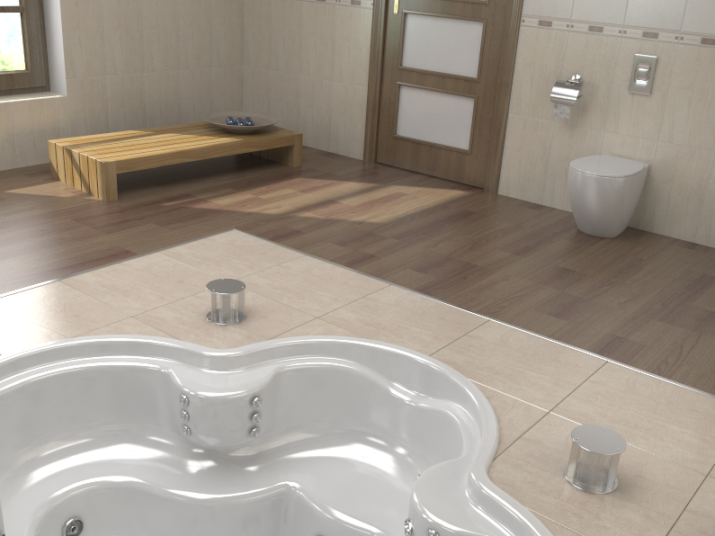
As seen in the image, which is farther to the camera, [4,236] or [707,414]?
[4,236]

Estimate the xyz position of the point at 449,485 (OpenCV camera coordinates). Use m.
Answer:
(0.26, 0.62, 2.26)

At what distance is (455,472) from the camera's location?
2317 mm

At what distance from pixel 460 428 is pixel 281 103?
392cm

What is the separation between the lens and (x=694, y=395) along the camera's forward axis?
274 cm

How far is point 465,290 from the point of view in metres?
3.49

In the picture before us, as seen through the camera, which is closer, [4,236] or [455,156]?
[4,236]

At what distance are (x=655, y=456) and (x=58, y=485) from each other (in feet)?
6.36

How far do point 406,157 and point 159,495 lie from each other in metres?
3.24

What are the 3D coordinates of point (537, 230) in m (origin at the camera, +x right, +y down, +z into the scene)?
(0.98, -0.20, 4.36)

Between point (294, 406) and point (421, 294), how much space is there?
81cm

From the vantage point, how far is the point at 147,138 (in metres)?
4.88

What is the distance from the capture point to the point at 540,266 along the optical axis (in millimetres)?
3835

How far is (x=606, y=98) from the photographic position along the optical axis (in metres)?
4.43

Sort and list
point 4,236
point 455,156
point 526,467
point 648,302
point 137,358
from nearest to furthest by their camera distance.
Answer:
point 526,467, point 137,358, point 648,302, point 4,236, point 455,156

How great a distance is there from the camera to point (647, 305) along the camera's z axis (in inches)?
136

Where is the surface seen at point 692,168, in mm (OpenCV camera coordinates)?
(1775, -527, 4238)

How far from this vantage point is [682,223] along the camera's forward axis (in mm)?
4339

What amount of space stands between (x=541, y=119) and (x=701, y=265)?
1287 millimetres

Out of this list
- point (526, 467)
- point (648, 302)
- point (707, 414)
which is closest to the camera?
point (526, 467)

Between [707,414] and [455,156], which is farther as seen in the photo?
[455,156]

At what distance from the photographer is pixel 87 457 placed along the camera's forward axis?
282 centimetres

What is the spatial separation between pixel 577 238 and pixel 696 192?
26.5 inches
